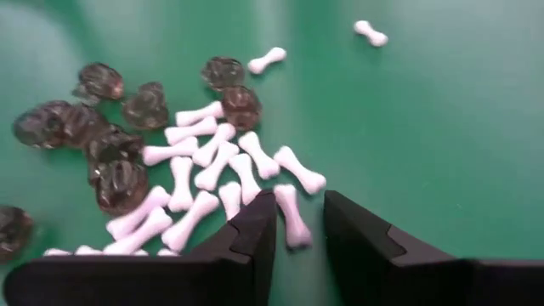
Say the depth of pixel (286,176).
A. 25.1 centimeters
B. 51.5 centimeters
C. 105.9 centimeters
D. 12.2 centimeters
D. 12.2 centimeters
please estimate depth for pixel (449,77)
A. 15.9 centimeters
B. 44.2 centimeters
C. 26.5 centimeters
A. 15.9 centimeters
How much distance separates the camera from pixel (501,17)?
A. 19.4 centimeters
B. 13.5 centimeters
A. 19.4 centimeters
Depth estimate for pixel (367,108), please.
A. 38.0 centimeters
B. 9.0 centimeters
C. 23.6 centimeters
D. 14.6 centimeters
D. 14.6 centimeters
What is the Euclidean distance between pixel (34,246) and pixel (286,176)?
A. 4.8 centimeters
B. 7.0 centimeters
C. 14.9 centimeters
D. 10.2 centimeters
D. 10.2 centimeters
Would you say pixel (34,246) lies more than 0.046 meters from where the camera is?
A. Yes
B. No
A. Yes
